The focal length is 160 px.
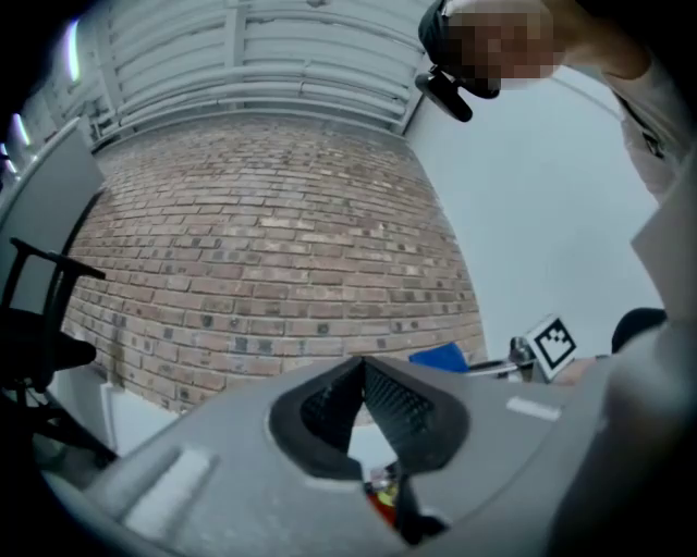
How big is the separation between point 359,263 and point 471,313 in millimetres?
597

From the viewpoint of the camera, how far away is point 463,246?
842 mm

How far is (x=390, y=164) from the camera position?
1.034 meters

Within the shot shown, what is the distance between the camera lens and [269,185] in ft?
2.195

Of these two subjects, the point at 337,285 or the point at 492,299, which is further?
the point at 492,299

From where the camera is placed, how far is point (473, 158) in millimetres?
721

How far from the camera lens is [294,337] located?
0.464m

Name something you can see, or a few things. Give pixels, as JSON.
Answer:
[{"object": "red extinguisher", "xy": [381, 496]}]

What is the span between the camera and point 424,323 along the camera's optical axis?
1.969 ft

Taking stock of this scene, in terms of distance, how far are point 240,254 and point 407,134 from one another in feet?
6.412

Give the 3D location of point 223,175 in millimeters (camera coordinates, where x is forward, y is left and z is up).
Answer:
(625, 658, 509)

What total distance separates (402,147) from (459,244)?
1101mm

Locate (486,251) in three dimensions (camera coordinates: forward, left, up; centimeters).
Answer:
(70.1, -67.9, 12.3)

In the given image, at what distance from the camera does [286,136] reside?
0.885 m

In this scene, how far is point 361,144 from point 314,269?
113.1 cm

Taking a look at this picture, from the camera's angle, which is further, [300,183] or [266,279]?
[300,183]

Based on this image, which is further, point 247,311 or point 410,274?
point 410,274

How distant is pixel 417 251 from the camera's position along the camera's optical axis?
0.742 meters
